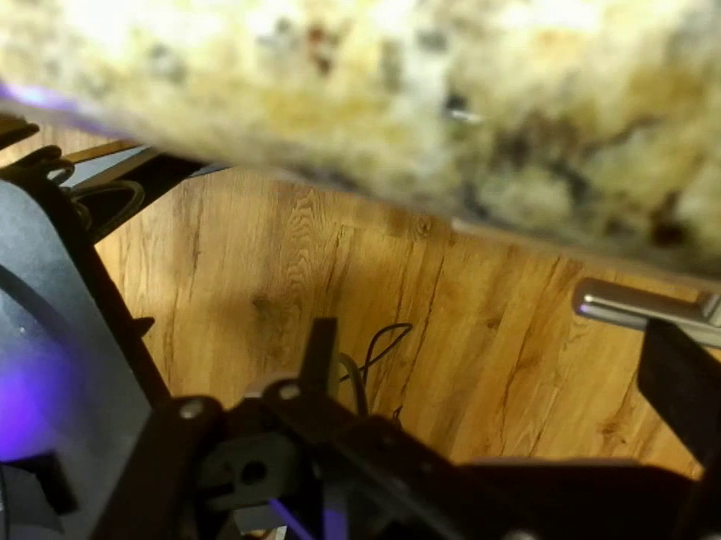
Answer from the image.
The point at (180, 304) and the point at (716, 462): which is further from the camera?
the point at (180, 304)
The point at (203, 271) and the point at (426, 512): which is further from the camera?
the point at (203, 271)
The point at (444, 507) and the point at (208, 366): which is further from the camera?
the point at (208, 366)
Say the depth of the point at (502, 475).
8.9 cm
